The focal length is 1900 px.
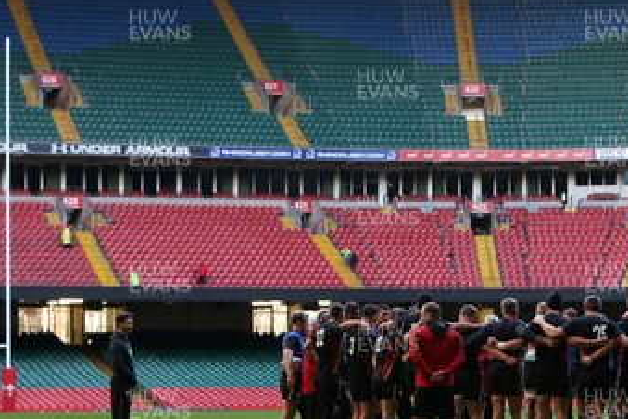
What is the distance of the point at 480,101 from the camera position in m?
69.5

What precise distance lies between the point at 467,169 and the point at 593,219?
16.6 feet

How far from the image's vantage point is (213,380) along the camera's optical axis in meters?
60.4

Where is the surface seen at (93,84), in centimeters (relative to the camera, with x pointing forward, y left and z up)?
(6729, 777, 441)

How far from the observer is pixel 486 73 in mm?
70374

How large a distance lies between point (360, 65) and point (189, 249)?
10.8m

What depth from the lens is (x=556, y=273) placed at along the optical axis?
211 feet

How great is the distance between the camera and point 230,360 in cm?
6278

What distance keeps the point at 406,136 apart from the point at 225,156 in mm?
6765

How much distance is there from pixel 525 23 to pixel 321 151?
1027 centimetres

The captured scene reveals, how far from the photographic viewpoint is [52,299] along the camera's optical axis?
61246 millimetres

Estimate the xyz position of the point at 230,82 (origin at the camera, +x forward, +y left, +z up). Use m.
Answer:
(68.51, 3.00, 4.57)

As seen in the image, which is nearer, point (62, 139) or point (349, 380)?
point (349, 380)

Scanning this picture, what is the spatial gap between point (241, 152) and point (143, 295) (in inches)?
304

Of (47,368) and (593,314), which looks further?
(47,368)

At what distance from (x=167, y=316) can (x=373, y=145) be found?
9640mm

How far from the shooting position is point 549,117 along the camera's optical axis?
68809 millimetres

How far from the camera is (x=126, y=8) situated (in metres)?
69.4

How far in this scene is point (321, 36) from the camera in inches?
2790

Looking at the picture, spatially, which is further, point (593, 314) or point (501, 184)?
point (501, 184)

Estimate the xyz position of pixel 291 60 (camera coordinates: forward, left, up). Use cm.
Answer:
(6995, 82, 549)
